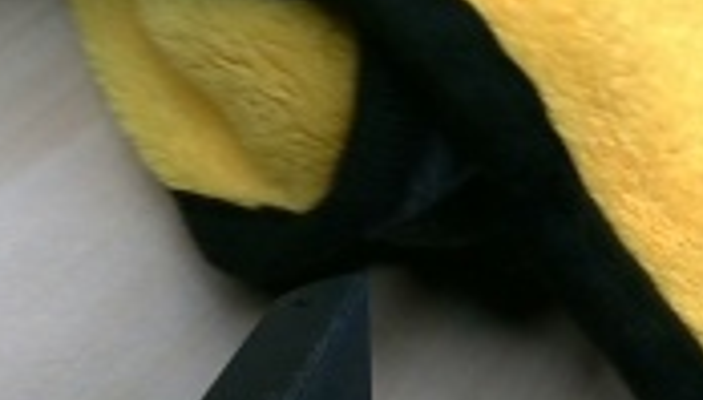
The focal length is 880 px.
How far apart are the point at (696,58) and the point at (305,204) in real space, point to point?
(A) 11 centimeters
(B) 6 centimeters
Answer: (B) 6 centimeters
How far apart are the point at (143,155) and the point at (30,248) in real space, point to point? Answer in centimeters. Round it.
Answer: 2 centimeters
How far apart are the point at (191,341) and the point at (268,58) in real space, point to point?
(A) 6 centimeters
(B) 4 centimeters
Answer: (B) 4 centimeters
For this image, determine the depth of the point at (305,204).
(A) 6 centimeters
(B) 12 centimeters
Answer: (B) 12 centimeters
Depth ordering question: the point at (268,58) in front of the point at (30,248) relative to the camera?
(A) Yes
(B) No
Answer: (A) Yes
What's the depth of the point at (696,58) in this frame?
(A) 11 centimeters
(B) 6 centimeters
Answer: (A) 11 centimeters
